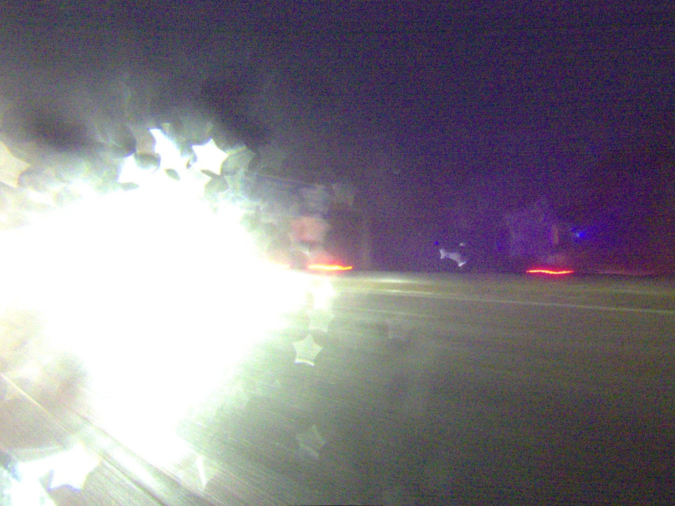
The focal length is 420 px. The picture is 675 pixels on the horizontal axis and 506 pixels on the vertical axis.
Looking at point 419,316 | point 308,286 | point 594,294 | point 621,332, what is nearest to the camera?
point 621,332

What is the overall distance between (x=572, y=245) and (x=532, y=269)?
55.4m

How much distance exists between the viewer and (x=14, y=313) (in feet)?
38.3

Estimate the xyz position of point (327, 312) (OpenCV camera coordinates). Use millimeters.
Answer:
(-267, 1499, 10960)

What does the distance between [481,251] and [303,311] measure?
232 feet

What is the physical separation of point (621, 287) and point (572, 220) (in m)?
58.2

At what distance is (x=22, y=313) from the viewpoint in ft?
38.4

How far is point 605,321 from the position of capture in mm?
9405

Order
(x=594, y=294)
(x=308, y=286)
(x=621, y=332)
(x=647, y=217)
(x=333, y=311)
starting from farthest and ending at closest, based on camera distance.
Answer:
(x=647, y=217)
(x=308, y=286)
(x=594, y=294)
(x=333, y=311)
(x=621, y=332)

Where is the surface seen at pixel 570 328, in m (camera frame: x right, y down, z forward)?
(4.61, 1.44, 8.28)

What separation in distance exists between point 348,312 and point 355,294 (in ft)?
16.3

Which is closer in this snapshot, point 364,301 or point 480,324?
point 480,324

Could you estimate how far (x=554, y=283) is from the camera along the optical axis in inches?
501

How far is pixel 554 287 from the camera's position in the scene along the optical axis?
1272 centimetres

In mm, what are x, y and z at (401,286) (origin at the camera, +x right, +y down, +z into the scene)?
(2489, 1265, 16262)

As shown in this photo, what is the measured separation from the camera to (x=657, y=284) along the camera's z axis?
11.1 meters

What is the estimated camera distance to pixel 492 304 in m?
12.3

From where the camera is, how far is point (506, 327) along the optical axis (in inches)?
338

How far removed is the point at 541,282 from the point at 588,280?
4.12ft

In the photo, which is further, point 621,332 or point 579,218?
point 579,218

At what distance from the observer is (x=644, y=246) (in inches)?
1306

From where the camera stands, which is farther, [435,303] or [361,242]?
[361,242]

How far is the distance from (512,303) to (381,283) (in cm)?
551
